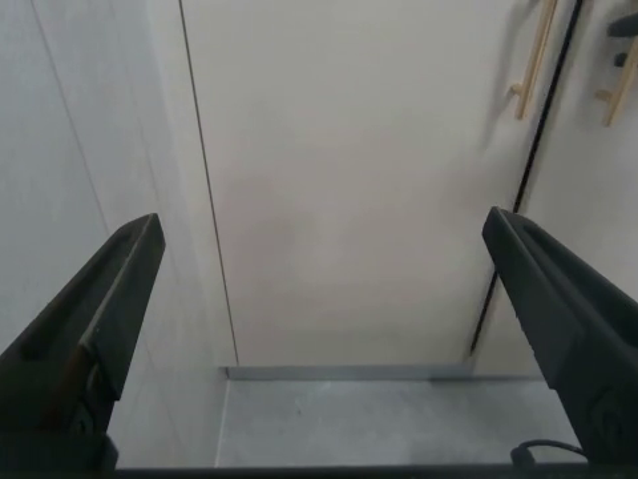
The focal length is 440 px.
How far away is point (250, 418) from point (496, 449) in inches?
17.91

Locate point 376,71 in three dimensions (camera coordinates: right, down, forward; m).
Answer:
(0.075, -0.222, 0.579)

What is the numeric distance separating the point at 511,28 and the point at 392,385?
666 millimetres

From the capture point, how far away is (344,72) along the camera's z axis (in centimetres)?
57.7

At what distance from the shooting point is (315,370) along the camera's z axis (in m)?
0.920

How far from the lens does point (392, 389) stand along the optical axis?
89.2 centimetres

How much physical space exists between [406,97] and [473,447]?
62.6 centimetres

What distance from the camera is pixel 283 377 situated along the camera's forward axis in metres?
0.888

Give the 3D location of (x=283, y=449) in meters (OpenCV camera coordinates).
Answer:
(-0.065, 0.379, 0.776)

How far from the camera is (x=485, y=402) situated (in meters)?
0.877

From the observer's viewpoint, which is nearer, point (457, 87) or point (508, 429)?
point (457, 87)

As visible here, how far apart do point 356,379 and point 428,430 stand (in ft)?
0.555

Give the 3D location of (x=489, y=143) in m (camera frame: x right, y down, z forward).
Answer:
(0.249, -0.141, 0.650)

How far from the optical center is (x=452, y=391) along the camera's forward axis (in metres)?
0.894

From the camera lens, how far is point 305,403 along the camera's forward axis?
2.799 ft

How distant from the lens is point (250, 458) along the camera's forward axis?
0.758 metres

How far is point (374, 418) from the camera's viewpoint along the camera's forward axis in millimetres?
836

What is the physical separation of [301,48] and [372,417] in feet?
2.175

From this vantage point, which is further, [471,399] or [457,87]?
[471,399]

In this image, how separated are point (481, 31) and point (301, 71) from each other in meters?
0.234
